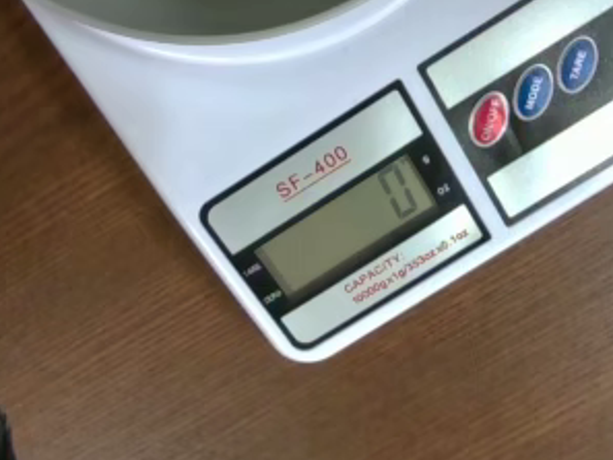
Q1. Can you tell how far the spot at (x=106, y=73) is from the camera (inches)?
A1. 7.2 inches

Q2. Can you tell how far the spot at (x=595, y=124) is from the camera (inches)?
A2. 7.5 inches

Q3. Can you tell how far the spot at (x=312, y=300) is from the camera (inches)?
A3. 8.0 inches

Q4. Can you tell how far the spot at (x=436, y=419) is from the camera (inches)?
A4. 9.0 inches

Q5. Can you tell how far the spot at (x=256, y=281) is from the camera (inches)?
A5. 7.9 inches

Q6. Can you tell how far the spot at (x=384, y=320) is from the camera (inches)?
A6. 8.1 inches

